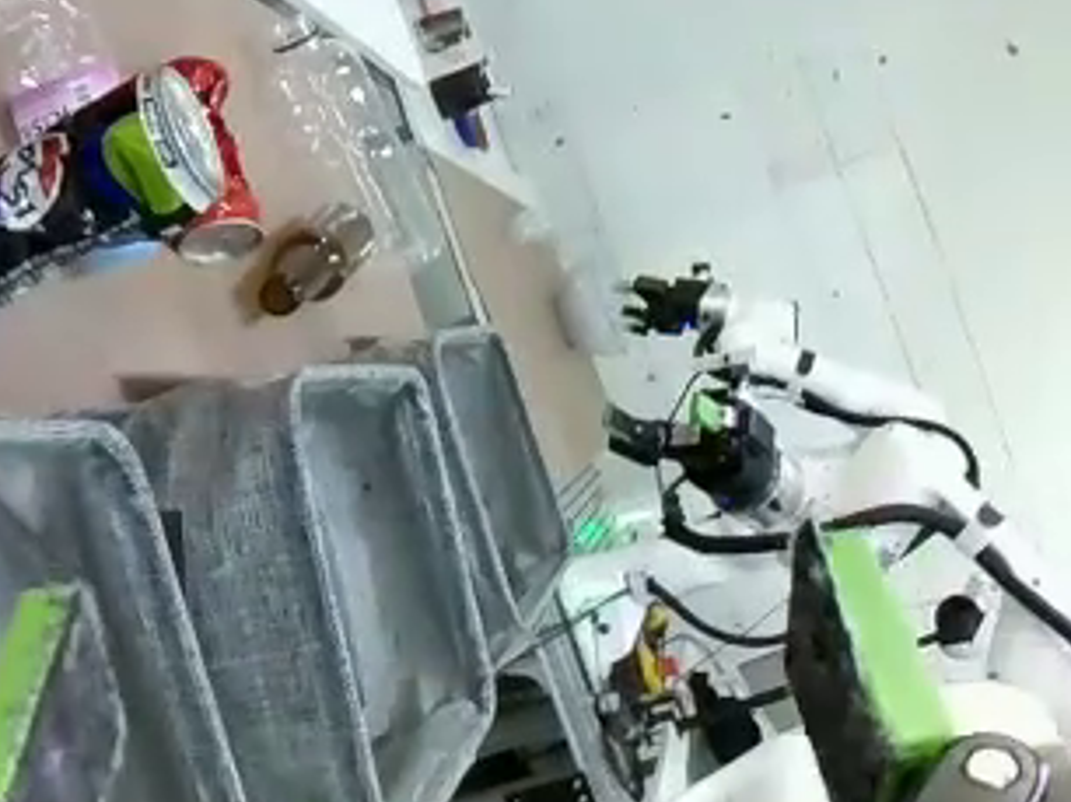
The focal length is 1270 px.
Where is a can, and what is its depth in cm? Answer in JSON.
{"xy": [127, 169], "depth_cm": 44.3}
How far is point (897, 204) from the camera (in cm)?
320.0
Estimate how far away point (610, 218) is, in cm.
344.0
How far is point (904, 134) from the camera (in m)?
3.212
